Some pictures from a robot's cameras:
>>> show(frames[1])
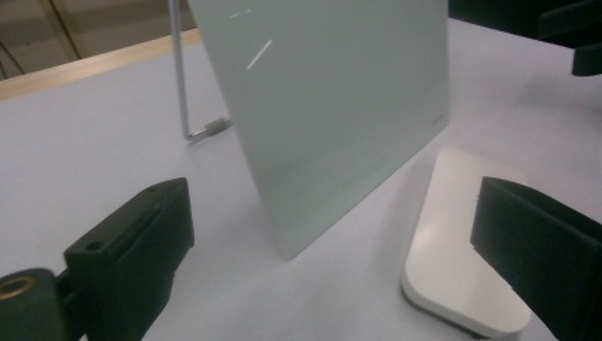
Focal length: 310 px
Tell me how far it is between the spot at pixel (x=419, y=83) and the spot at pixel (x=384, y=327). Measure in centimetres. 18.3 cm
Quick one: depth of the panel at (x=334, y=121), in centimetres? 19.0 cm
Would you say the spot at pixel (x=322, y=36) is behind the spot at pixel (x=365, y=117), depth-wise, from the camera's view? Nope
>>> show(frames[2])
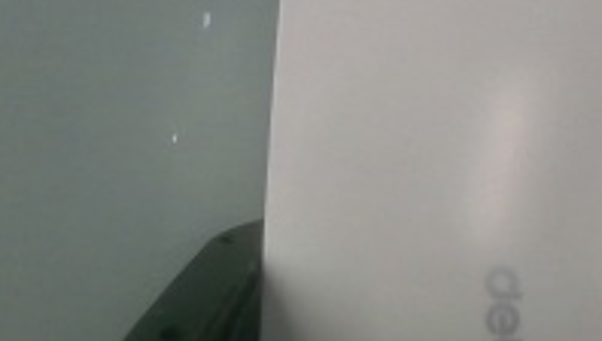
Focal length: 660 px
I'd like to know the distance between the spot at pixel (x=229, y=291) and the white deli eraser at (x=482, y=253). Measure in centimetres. 3.0 cm
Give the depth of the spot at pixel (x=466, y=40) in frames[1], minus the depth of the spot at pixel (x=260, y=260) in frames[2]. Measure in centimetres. 37.2 cm
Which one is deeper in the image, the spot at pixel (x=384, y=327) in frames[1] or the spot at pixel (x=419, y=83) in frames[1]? The spot at pixel (x=419, y=83) in frames[1]
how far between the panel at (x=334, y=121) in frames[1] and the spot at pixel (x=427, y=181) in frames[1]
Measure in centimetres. 10.6 cm
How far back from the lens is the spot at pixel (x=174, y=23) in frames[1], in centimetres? 17.7 cm
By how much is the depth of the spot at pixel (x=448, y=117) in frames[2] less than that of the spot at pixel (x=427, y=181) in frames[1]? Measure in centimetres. 16.4 cm
